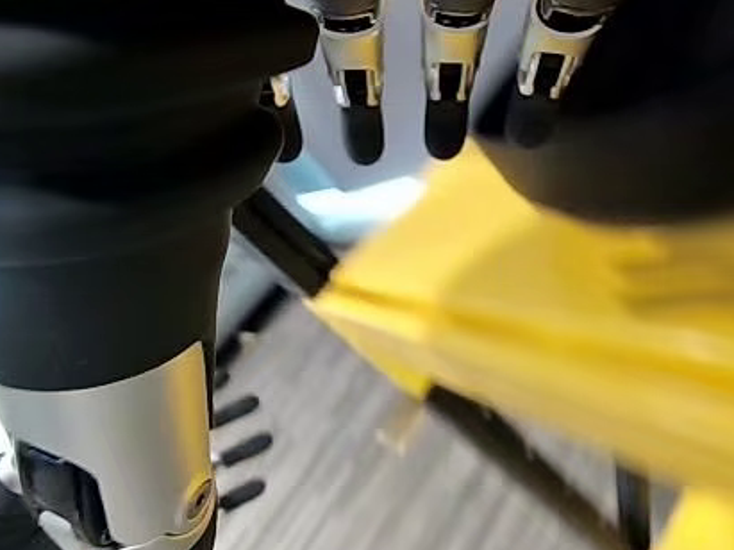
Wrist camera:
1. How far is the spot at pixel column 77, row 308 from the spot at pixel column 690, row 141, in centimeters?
My estimate is 13.4 centimeters.
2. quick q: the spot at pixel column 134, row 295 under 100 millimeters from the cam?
Yep
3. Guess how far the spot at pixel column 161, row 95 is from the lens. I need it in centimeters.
About 5.1 centimeters.
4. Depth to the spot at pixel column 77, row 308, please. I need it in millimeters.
Somewhere near 65 millimeters.
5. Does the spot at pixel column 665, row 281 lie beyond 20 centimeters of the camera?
Nope
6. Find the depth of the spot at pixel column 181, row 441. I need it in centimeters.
Close to 8.6 centimeters.
